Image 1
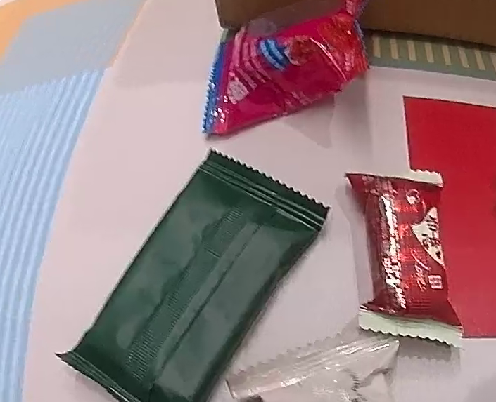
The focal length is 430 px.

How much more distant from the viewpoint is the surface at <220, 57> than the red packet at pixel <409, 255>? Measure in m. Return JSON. {"result_m": 0.073}
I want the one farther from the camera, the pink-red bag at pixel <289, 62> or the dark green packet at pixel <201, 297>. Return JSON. {"result": "pink-red bag"}
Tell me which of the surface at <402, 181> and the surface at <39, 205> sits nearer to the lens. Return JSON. {"result": "surface at <402, 181>"}
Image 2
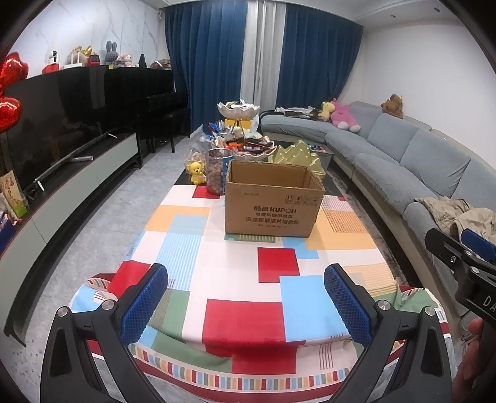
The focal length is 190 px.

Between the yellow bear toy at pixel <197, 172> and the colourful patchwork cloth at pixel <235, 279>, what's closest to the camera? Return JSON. {"result": "colourful patchwork cloth"}
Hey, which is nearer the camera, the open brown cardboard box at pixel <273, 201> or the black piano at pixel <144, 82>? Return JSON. {"result": "open brown cardboard box"}
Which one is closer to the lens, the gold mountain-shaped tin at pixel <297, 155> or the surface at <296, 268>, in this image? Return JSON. {"result": "surface at <296, 268>"}
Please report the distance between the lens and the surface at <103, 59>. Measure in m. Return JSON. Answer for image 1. {"result_m": 0.221}
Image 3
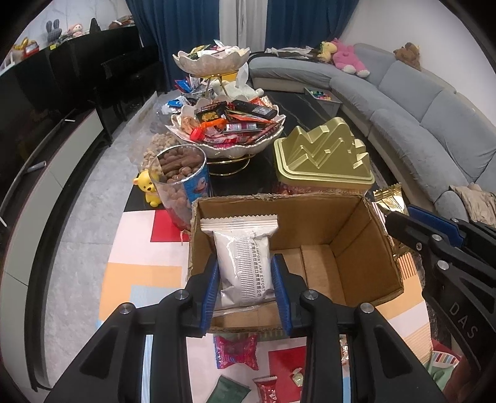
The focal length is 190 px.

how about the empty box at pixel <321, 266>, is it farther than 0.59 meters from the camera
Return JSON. {"result": false}
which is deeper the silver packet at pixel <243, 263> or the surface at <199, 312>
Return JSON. {"result": "silver packet at pixel <243, 263>"}
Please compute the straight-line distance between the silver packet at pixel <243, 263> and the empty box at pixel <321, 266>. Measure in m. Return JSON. {"result_m": 0.260}
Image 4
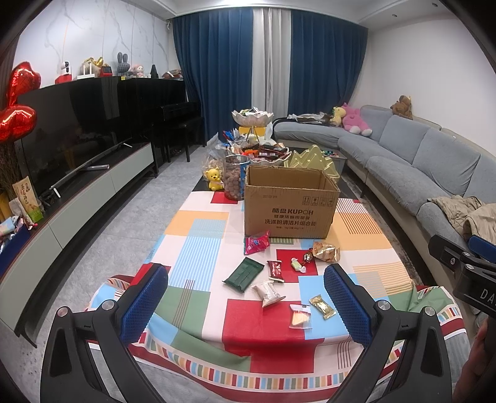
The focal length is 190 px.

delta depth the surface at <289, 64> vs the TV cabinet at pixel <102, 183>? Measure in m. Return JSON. {"result_m": 1.082}
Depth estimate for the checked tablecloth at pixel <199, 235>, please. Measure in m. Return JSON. {"result_m": 0.519}
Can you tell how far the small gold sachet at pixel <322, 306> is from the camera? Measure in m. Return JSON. {"result_m": 0.326}
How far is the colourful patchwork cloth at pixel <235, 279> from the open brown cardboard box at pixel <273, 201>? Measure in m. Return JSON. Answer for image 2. {"result_m": 0.192}
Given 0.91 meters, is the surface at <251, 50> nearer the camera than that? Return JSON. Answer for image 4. {"result": false}
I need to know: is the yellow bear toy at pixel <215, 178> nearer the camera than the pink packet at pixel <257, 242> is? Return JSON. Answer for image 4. {"result": false}
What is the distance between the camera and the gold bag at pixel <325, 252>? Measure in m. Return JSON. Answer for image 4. {"result_m": 0.413}
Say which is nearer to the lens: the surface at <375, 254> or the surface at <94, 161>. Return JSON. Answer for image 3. {"result": "surface at <375, 254>"}
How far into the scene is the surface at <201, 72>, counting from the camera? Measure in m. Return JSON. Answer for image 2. {"result_m": 2.166}
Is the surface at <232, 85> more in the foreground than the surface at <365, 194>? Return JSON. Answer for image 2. {"result": false}
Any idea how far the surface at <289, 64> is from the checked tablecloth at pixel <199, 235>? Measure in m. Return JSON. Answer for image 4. {"result_m": 2.850}
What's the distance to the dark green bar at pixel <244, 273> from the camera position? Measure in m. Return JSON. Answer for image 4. {"result_m": 0.400}
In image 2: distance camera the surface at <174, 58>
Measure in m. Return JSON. {"result_m": 2.005}
